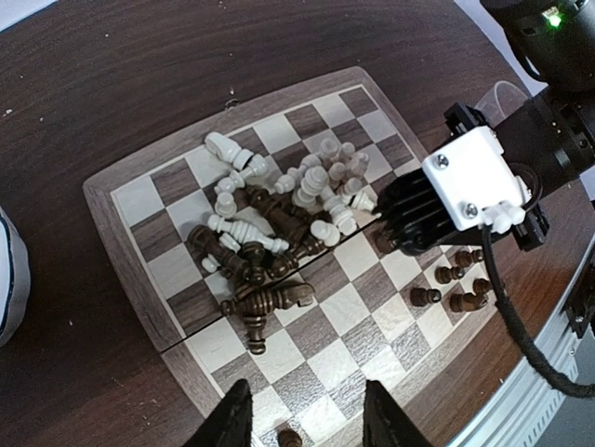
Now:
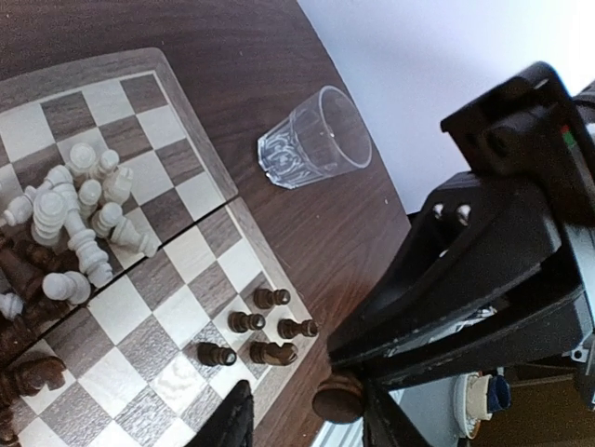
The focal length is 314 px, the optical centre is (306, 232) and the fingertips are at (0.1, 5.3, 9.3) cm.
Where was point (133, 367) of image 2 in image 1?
[362, 299]
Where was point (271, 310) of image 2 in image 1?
[469, 269]
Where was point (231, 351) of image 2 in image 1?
[437, 291]
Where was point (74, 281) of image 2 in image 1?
[331, 228]
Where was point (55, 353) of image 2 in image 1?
[306, 282]
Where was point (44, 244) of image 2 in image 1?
[303, 207]
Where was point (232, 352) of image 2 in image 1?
[438, 292]
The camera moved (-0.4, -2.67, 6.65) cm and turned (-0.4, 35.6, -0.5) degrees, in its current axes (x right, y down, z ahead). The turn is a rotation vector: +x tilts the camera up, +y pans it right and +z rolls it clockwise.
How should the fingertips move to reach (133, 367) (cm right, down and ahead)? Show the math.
Match in image 1: (362, 299)
Lens distortion: too large to triangulate
Estimated depth ~ 14.8 cm
Right of the camera ~ -9.8 cm
Down from the camera ~ 7.6 cm
From the fingertips = (right, down, depth) - fingertips = (-9.8, 7.6, 14.8) - (0.1, 5.3, 9.3) = (-9.9, 2.3, 5.5) cm
Would the fingertips close on that exact spot? no
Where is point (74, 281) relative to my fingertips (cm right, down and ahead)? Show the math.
Match in image 1: (331, 228)
Lens distortion: too large to triangulate
Estimated depth ~ 11.6 cm
Right of the camera ~ -10.6 cm
Down from the camera ~ 2.2 cm
From the fingertips = (right, down, depth) - fingertips = (-10.6, 2.2, 11.6) - (0.1, 5.3, 9.3) = (-10.7, -3.1, 2.3) cm
Would the fingertips close on that exact spot? no
